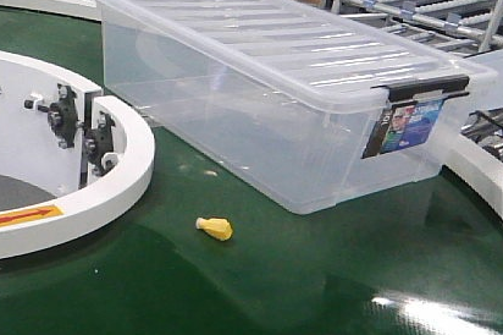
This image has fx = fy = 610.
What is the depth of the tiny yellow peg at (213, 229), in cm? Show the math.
True size ≈ 3.9 cm
Opposite edges: (199, 229), (231, 229)
Apparent size = 231 - 199 = 32 px
Distance = focal length × true size / apparent size = 610 × 3.9 / 32 = 74.3 cm
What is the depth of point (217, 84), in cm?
86.7
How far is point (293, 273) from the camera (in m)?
0.685
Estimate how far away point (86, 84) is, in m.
1.036
